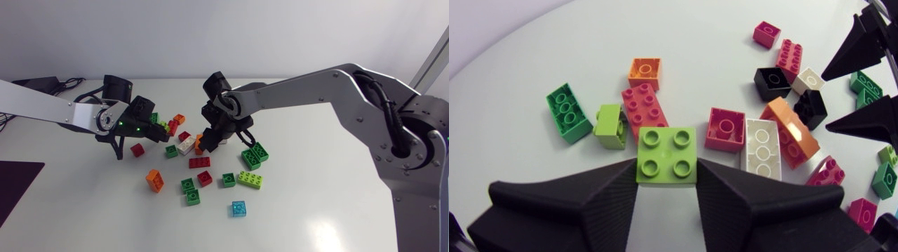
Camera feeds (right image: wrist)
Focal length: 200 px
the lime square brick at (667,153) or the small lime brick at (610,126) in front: lime square brick
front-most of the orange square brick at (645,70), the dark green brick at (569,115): dark green brick
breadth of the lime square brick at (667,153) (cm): 3.1
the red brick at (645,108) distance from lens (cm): 18.8
